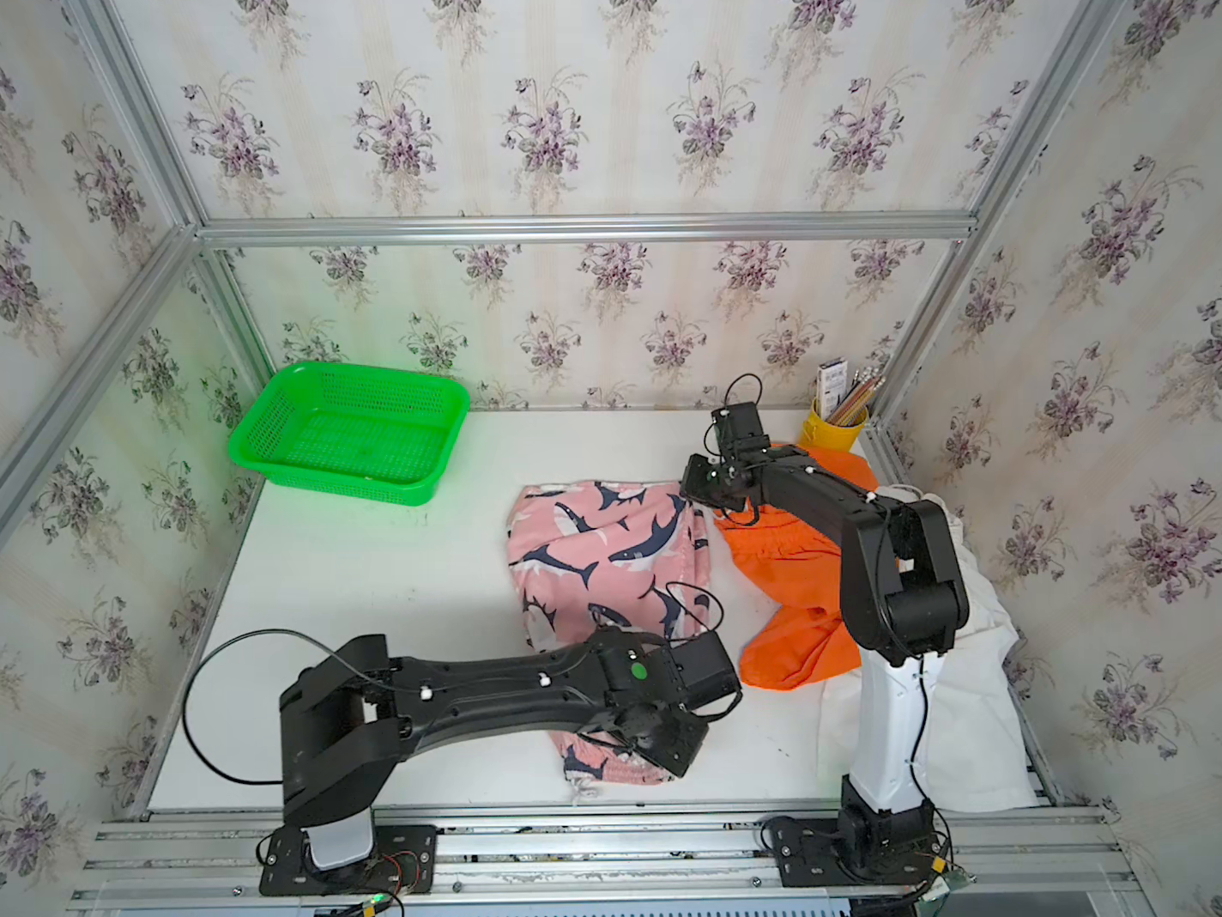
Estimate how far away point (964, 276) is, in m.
1.022
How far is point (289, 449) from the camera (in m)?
1.159
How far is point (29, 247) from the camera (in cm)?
68.2
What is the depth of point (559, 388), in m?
1.239
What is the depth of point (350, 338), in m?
1.158
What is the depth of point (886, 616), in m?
0.558
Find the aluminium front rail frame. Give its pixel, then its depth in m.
(166, 889), 0.730 m
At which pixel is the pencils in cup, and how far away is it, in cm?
(843, 397), 108.6 cm
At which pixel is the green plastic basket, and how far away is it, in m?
(368, 433), 1.187 m
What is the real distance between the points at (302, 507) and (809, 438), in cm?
89.4
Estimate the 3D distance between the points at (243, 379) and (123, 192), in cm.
37.5
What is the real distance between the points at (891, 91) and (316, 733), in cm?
102.7
